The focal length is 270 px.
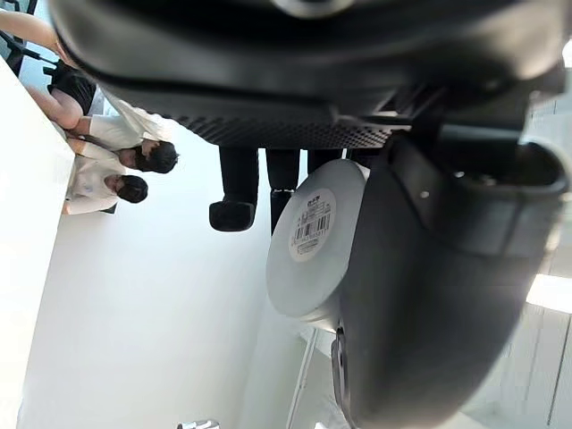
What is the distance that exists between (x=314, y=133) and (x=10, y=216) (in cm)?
65.8

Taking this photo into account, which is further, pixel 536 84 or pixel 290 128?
pixel 290 128

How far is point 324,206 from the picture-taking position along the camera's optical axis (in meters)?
0.096

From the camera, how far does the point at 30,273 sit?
0.692 m

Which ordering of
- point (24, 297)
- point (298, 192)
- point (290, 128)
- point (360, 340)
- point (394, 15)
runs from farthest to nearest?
point (24, 297) → point (298, 192) → point (290, 128) → point (360, 340) → point (394, 15)

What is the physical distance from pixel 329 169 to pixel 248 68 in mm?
60

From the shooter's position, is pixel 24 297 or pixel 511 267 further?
pixel 24 297

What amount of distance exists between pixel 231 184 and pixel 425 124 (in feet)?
0.335

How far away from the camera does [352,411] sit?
0.067 metres

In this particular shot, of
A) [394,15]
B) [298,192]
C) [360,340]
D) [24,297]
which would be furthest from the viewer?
[24,297]

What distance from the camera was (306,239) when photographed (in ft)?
0.318

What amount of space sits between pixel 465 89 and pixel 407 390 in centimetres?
6.0

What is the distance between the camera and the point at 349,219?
0.271 ft

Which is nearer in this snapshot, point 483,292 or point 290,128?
point 483,292

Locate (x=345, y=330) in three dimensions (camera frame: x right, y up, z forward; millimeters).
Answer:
(12, -27, 68)

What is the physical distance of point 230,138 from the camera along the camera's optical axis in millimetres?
91

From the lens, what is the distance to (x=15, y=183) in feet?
1.518

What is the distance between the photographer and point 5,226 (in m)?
0.465

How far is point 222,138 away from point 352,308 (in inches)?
2.73

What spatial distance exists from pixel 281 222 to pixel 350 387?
0.231ft

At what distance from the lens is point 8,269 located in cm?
52.3

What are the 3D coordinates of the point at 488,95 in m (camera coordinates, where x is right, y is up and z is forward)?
(0.033, 0.023, 0.046)

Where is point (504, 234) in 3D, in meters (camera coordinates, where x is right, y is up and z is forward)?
(0.033, -0.001, 0.042)
